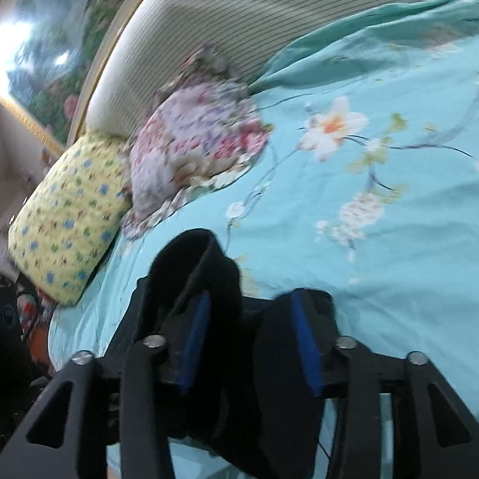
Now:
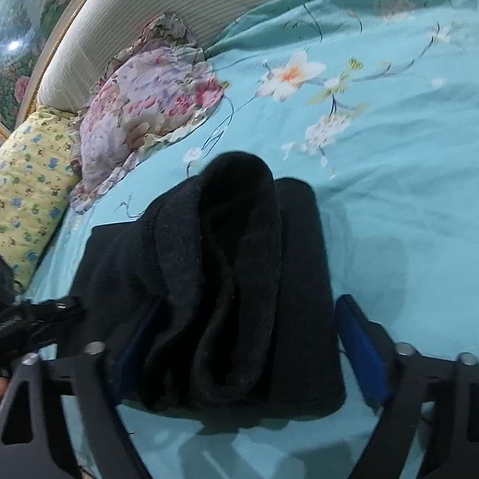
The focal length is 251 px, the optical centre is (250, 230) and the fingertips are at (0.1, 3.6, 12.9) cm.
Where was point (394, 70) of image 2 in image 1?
[439, 137]
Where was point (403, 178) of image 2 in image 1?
[418, 300]
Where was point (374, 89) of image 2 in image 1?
[414, 165]
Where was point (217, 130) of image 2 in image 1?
[259, 184]
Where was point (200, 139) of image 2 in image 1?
[242, 192]
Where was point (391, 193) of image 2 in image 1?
[403, 315]
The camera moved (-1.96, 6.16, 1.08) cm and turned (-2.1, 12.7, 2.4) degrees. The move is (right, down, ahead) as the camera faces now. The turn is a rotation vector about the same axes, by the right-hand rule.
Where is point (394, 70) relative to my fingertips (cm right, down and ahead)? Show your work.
Same point in image 1: (439, 137)
Lens distortion: too large to triangulate
Depth ~ 16.9 cm
Right of the camera ~ 13.5 cm
Down from the camera ~ -14.9 cm
Offset = (right, down, depth) - fingertips = (13.5, -14.9, 16.9) - (0.1, 3.6, 12.9) = (13.4, -18.5, 4.0) cm
Would the fingertips close on that exact spot? no
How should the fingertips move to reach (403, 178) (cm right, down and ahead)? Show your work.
Same point in image 1: (418, 300)
Lens distortion: too large to triangulate
Depth ~ 12.4 cm
Right of the camera ~ 8.9 cm
Down from the camera ~ -3.0 cm
Offset = (right, down, depth) - fingertips = (8.9, -3.0, 12.4) - (0.1, 3.6, 12.9) = (8.8, -6.6, -0.5) cm
Would the fingertips close on that exact spot? no
